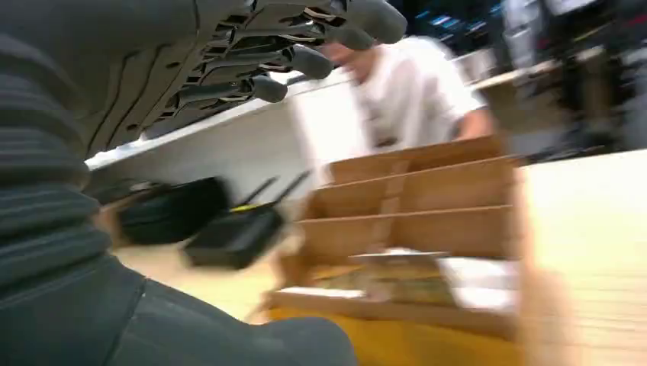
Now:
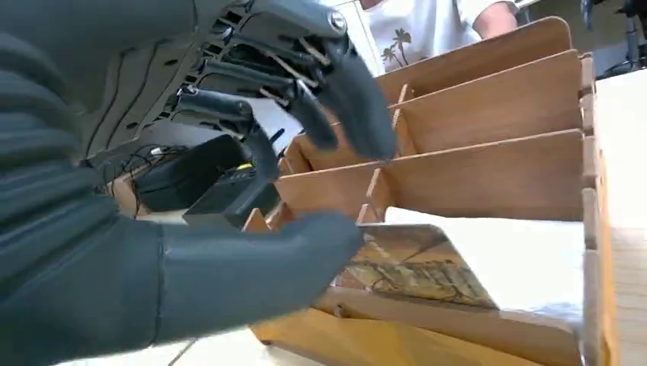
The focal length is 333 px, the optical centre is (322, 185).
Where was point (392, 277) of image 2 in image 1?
[404, 286]
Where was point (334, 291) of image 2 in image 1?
[359, 299]
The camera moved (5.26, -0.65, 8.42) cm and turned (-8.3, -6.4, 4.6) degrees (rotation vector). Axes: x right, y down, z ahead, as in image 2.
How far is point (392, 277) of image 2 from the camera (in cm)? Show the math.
Same point in image 1: (404, 286)
Lens distortion: small
Without the rotation = (404, 286) rotated by (8.3, 6.4, -4.6) degrees = (448, 229)
Shift in x = 448 - 392 = 56 px
Pixels from centre = 448 - 322 = 126 px
Depth = (focal length * move right - pixels from centre * move ahead) / shift = (333 * 5.26 - 126 * 8.42) / 56 = (1751.58 - 1060.92) / 56 = 690.66 / 56 = 12.3 cm
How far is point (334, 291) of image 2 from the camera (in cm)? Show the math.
Same point in image 1: (359, 299)
Lens distortion: small
Without the rotation = (359, 299) rotated by (8.3, 6.4, -4.6) degrees = (402, 244)
Shift in x = 402 - 334 = 68 px
Pixels from centre = 402 - 322 = 80 px
Depth = (focal length * move right - pixels from centre * move ahead) / shift = (333 * 5.26 - 80 * 8.42) / 68 = (1751.58 - 673.6) / 68 = 1077.98 / 68 = 15.9 cm
